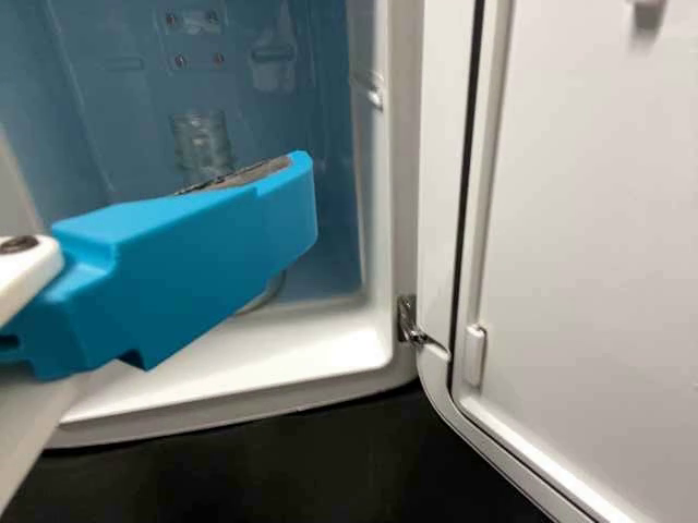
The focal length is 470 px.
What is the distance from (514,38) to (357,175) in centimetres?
16.0

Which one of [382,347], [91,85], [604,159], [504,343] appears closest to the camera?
[604,159]

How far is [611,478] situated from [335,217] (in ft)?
1.03

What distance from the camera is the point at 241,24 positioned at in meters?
0.40

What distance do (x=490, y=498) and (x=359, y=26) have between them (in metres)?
0.27

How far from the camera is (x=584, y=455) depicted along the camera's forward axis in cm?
21.2

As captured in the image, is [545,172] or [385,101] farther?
[385,101]

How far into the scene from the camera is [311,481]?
277 mm

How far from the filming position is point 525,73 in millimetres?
180

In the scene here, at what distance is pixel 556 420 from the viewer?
22.0 centimetres

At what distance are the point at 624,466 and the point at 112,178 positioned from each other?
1.416 feet

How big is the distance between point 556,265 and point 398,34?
4.90 inches

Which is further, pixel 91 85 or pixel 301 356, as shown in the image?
pixel 91 85

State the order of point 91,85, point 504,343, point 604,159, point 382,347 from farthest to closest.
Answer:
point 91,85 → point 382,347 → point 504,343 → point 604,159

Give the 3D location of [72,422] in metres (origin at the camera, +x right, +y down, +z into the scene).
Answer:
(-0.169, 0.099, 0.298)

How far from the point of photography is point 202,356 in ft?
1.11

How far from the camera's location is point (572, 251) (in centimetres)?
18.6

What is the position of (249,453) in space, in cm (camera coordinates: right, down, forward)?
(-5.9, 11.9, 29.6)

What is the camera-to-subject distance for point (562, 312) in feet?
0.65

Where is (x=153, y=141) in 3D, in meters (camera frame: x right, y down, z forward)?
(-0.170, -0.108, 0.426)

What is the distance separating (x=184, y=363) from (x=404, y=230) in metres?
0.18

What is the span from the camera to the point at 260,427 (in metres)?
0.31

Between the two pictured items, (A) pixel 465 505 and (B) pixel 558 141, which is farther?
(A) pixel 465 505
